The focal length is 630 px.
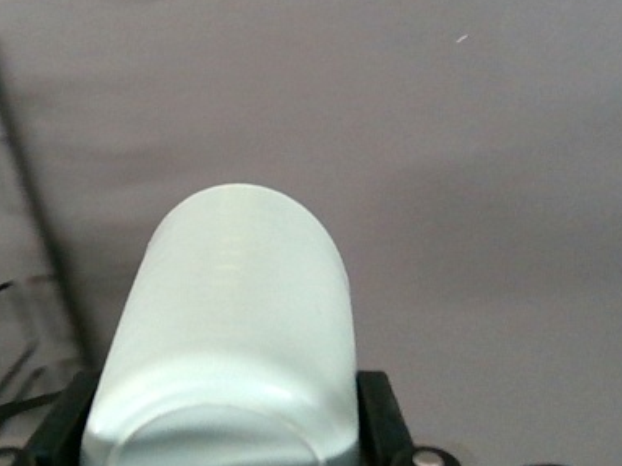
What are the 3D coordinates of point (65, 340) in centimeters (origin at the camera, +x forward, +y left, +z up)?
(39.0, 15.5, -6.8)

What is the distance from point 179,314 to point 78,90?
0.833 feet

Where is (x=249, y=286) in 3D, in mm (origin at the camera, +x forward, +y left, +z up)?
(142, 14, -12)

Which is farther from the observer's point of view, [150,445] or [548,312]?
[548,312]

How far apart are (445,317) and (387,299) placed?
1.57 inches

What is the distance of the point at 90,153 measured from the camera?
1.161 ft

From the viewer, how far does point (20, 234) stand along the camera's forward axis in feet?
1.200

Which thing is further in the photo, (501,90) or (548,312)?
(548,312)

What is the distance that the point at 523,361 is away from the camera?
0.423 metres

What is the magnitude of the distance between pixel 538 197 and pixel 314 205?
0.442ft

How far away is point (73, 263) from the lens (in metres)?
0.375

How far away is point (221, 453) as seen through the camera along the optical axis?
0.117m

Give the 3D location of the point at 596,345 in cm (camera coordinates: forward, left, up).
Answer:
(42.4, -18.3, -7.1)

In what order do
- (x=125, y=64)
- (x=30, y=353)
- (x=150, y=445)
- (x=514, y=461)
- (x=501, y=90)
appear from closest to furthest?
1. (x=150, y=445)
2. (x=125, y=64)
3. (x=501, y=90)
4. (x=30, y=353)
5. (x=514, y=461)

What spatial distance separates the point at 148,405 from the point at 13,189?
11.30 inches

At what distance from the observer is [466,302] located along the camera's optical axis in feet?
1.332

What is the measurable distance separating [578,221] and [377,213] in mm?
123

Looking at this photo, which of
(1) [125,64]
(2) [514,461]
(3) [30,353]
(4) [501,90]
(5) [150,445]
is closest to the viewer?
(5) [150,445]

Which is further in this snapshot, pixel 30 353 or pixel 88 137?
pixel 30 353

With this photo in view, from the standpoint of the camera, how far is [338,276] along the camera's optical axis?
0.566 ft

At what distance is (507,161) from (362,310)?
0.125m

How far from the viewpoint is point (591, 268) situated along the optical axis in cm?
40.6

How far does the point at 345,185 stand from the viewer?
37.4 centimetres
